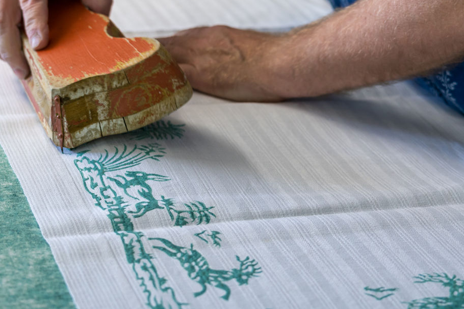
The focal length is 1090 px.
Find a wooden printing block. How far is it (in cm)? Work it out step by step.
Location: (98, 77)
Edges: (25, 55), (186, 101)
Span in pixels = √((186 − 25)² + (101 − 55)²) = 167 px
Real span ≈ 15.5 cm
Depth = focal length × real span ÷ span in pixels = 1090 × 15.5 ÷ 167 = 101.2 cm
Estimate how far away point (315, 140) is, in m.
1.074
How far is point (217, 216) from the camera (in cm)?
93.7
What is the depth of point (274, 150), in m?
1.046
